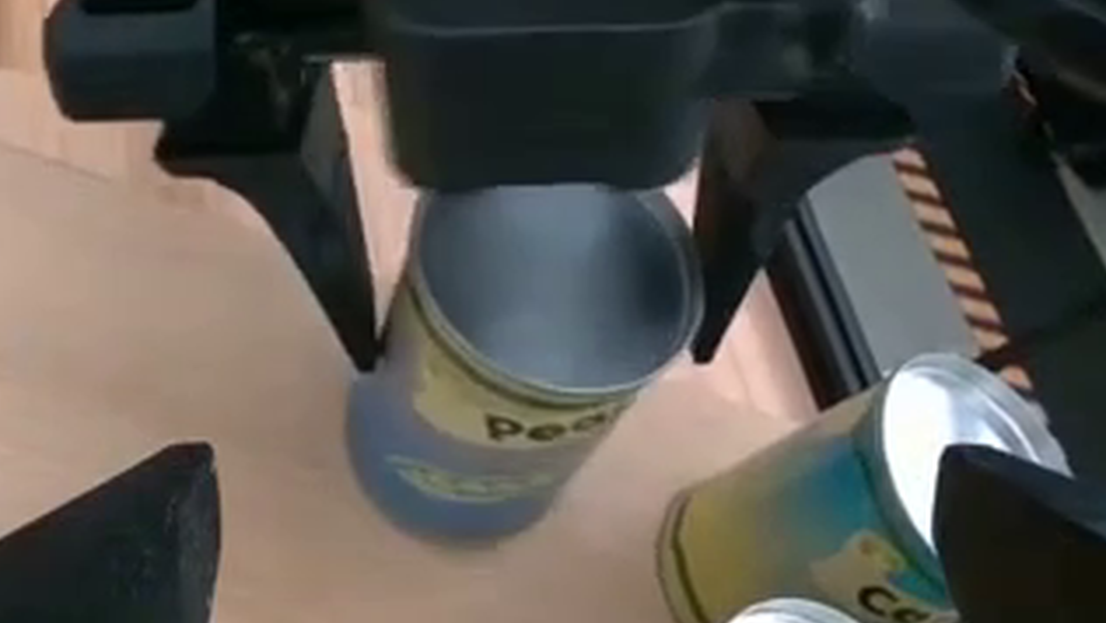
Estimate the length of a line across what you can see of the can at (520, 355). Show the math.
Real size ≈ 5.6 cm
Edge pixels: (395, 310), (635, 397)
Size in the image = sqrt((635 - 395)^2 + (397 - 310)^2) = 255 px
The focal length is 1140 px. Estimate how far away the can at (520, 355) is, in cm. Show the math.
Distance = focal length * real size / size in the image = 1140 * 5.6 / 255 = 25.0 cm
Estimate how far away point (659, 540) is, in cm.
35.7
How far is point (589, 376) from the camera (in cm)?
24.7
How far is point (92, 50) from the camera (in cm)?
21.5
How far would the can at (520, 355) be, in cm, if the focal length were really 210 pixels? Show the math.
Distance = focal length * real size / size in the image = 210 * 5.6 / 255 = 4.6 cm
